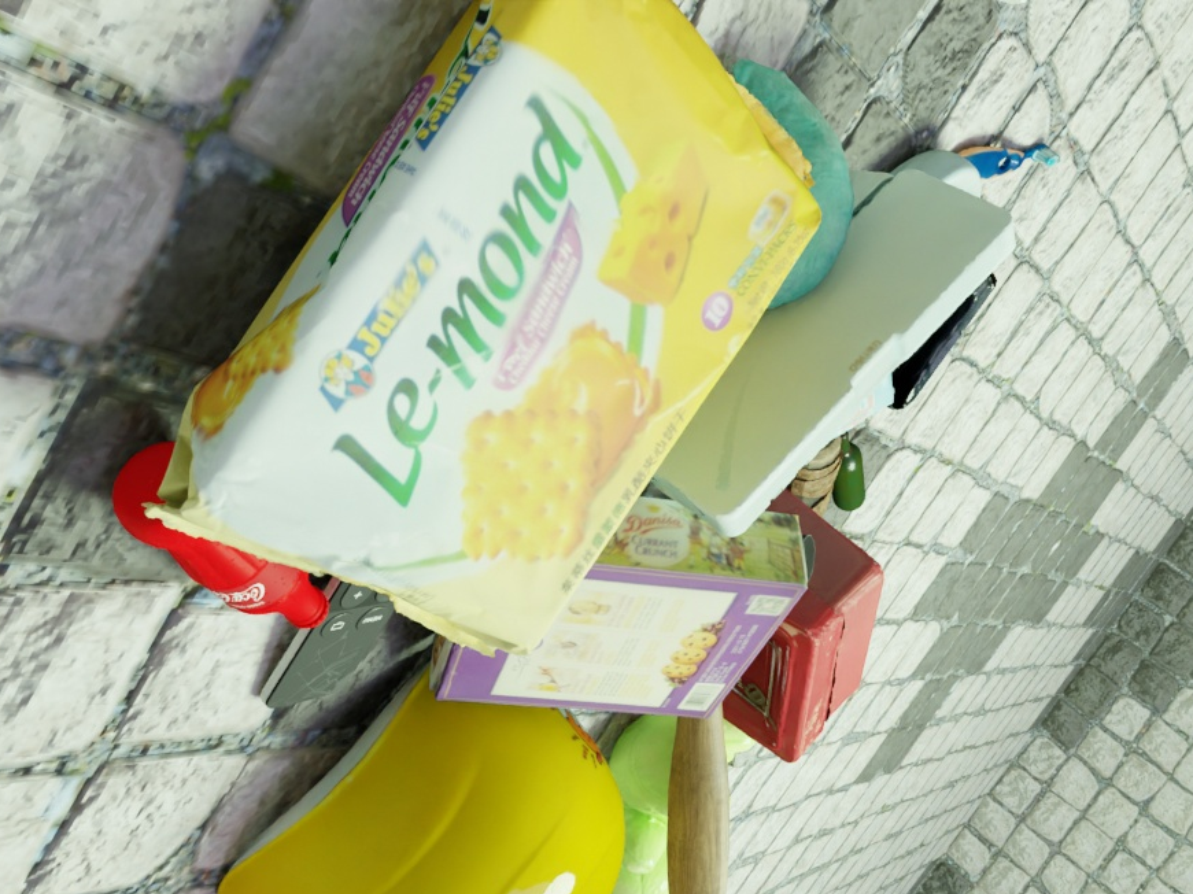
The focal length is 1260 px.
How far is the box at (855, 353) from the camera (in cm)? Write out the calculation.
Edges: (954, 184), (718, 530)
Real span parallel to the image plane ≈ 19.2 cm
Apparent span = √((954 − 718)² + (530 − 184)²) = 419 px
Distance from the camera = focal length × real span ÷ apparent span = 1260 × 19.2 ÷ 419 = 57.7 cm
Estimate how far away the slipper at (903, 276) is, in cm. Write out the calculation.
Edges: (943, 150), (852, 431)
Real span parallel to the image plane ≈ 16.6 cm
Apparent span = √((943 − 852)² + (431 − 150)²) = 295 px
Distance from the camera = focal length × real span ÷ apparent span = 1260 × 16.6 ÷ 295 = 70.9 cm
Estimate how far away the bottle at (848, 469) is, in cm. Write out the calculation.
Edges: (846, 435), (846, 511)
Real span parallel to the image plane ≈ 5.4 cm
Apparent span = 511 − 435 = 76 px
Distance from the camera = focal length × real span ÷ apparent span = 1260 × 5.4 ÷ 76 = 89.5 cm
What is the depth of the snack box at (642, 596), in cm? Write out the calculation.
Edges: (437, 697), (797, 520)
Real span parallel to the image plane ≈ 19.0 cm
Apparent span = √((797 − 437)² + (697 − 520)²) = 401 px
Distance from the camera = focal length × real span ÷ apparent span = 1260 × 19.0 ÷ 401 = 59.7 cm
